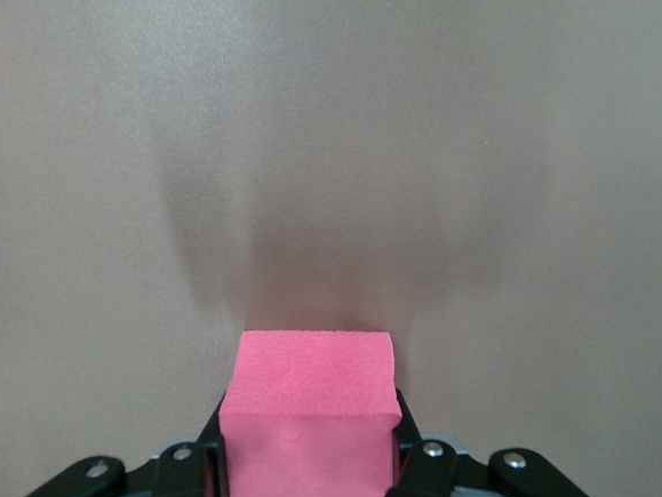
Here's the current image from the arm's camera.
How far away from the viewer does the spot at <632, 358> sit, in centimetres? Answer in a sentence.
Looking through the camera, the spot at <632, 358> is about 18.5 centimetres away.
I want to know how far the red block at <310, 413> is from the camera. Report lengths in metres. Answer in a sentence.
The red block at <310, 413> sits 0.120 metres from the camera.
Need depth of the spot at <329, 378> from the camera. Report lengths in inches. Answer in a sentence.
Looking through the camera, the spot at <329, 378> is about 5.4 inches away.
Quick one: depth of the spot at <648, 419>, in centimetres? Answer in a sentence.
From where the picture was taken, the spot at <648, 419> is about 19.2 centimetres away.
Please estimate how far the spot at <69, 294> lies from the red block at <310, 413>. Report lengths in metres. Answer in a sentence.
From the spot at <69, 294> to the red block at <310, 413> it is 0.110 metres.
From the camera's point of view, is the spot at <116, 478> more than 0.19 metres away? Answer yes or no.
No
